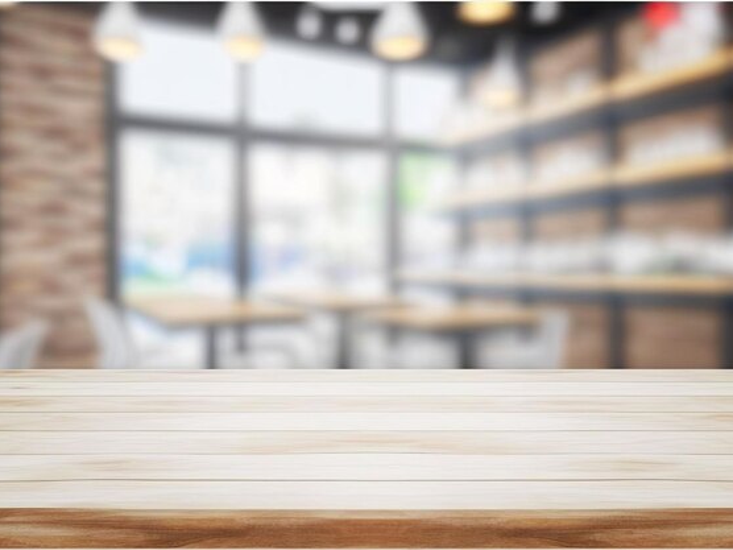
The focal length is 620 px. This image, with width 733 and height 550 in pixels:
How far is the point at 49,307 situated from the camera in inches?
203

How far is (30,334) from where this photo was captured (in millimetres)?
2780

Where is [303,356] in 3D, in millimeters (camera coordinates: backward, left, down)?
(-4912, 492, 642)

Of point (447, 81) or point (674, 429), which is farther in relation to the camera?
point (447, 81)

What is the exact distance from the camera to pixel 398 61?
263 inches

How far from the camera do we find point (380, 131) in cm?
660

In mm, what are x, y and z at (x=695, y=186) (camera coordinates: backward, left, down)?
(-4042, -2133, -573)

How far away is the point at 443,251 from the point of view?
6.55 m

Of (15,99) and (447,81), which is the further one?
(447,81)

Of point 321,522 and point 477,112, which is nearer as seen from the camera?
point 321,522

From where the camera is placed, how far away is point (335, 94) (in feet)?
21.2

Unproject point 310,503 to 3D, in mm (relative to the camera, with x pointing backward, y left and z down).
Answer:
(-614, 55, 224)

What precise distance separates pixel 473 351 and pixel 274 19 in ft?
11.8

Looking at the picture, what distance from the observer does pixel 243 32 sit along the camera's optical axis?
335cm

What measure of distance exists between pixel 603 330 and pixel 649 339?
1.46 ft

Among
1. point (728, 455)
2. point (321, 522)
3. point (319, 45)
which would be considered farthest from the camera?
point (319, 45)

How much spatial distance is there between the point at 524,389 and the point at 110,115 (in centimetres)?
520

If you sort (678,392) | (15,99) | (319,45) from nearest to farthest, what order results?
(678,392), (15,99), (319,45)

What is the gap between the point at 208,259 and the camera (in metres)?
5.96

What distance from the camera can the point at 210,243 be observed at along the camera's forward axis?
5.95m

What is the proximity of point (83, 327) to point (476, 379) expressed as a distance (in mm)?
4852

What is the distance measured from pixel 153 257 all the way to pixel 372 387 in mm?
5066

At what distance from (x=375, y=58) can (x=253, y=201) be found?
206cm
